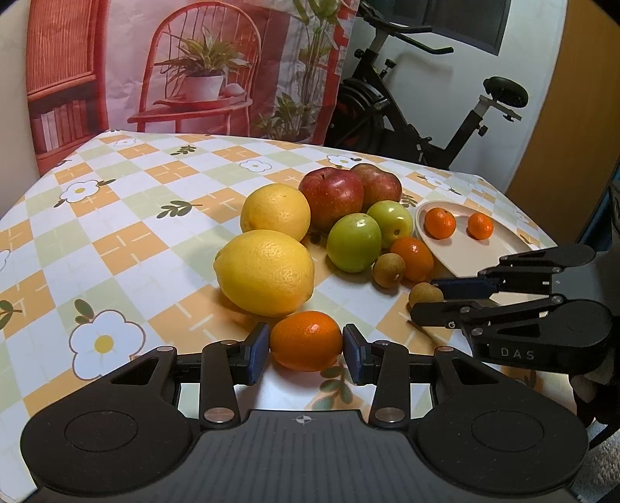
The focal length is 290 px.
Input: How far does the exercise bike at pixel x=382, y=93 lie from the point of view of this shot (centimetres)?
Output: About 119.3 centimeters
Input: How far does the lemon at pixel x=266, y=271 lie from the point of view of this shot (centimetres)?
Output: About 16.4 centimeters
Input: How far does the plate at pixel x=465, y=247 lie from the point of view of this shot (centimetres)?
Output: About 31.2 centimeters
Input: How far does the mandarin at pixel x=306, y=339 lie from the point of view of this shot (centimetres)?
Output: About 14.4 centimeters
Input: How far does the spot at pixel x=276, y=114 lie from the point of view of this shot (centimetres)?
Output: About 105.3 centimeters
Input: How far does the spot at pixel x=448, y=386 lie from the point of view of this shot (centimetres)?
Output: About 6.7 centimeters
